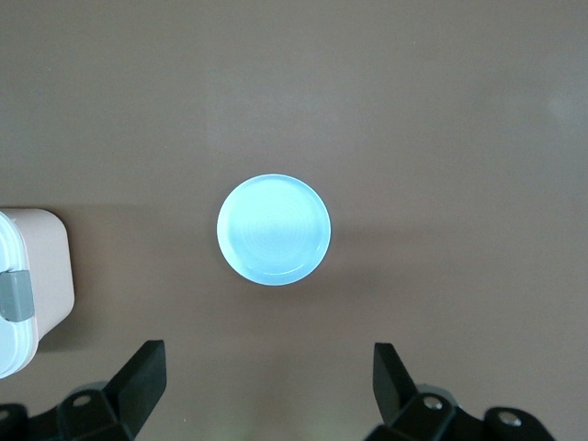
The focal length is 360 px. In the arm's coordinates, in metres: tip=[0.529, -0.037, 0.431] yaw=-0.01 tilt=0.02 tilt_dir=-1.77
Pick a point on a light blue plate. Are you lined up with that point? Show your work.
Light blue plate: at (274, 224)
Going straight down, the gripper lands at: (288, 223)
Offset right in the image ≈ -0.023 m
Offset up in the image ≈ -0.001 m
Image right, in the arm's axes = (cos(yaw), sin(yaw)) = (cos(-0.01), sin(-0.01)) = (1.000, -0.010)
Image up, in the arm's axes = (-sin(yaw), cos(yaw)) = (0.010, 1.000)
Move = offset right * image right + offset up * image up = -0.023 * (1.000, -0.010) + (-0.001) * (0.010, 1.000) = (-0.023, -0.001) m
Target = tip + move = (0.529, -0.037) + (-0.023, -0.001) = (0.506, -0.038) m
Length of the move = sqrt((-0.023)^2 + (-0.001)^2) = 0.023 m
Lined up (within 0.02 m)? 0.023 >= 0.02, so no
